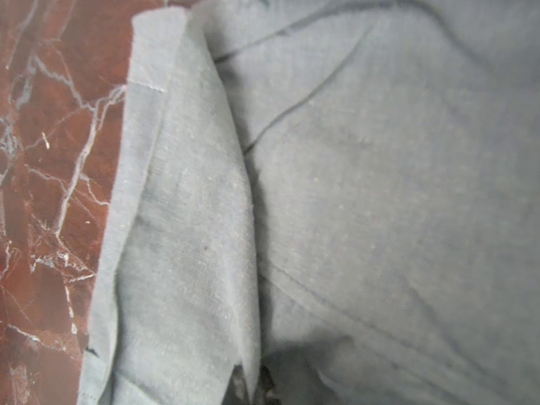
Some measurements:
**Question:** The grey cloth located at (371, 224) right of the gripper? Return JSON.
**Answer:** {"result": true}

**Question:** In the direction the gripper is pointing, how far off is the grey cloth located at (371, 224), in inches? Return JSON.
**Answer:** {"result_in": 0.5}

